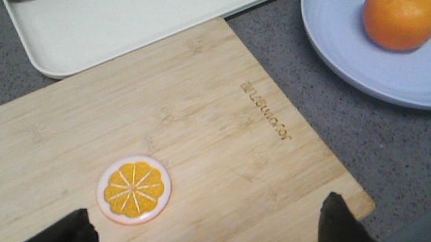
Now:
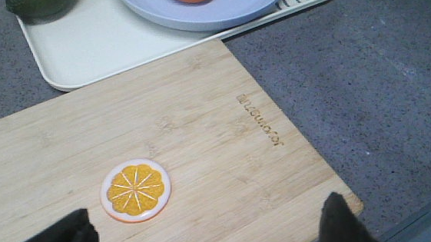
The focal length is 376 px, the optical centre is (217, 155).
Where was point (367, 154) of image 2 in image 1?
[381, 146]
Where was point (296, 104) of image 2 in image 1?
[305, 91]
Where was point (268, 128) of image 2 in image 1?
[275, 120]
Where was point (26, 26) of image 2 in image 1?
[11, 3]
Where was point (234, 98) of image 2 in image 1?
[239, 87]
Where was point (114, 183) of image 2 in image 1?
[111, 183]
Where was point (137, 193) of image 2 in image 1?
[135, 193]
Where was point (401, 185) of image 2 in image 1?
[416, 181]
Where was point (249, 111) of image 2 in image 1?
[254, 100]
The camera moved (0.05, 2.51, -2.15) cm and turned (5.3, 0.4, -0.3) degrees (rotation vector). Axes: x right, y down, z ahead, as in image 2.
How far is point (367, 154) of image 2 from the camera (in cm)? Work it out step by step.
Match in image 1: (381, 146)
Lens distortion: small
With the camera's turn undone = (381, 146) rotated by (-5.3, -0.4, 0.3) degrees = (378, 182)
Disparity in y = 182 - 154 = 28 px
Pixels from centre = 182 - 155 = 27 px
Depth = (focal length * move down - pixels from centre * move ahead) / disparity = (376 * 2.51 - 27 * (-2.15)) / 28 = (943.76 - (-58.05)) / 28 = 1001.81 / 28 = 35.8 cm
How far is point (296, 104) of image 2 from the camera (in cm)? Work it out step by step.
Match in image 1: (305, 91)
Lens distortion: small
With the camera's turn undone = (305, 91) rotated by (-5.3, -0.4, 0.3) degrees = (301, 127)
Disparity in y = 127 - 104 = 23 px
Pixels from centre = 127 - 155 = -28 px
Depth = (focal length * move down - pixels from centre * move ahead) / disparity = (376 * 2.51 - (-28) * (-2.15)) / 23 = (943.76 - 60.2) / 23 = 883.56 / 23 = 38.4 cm
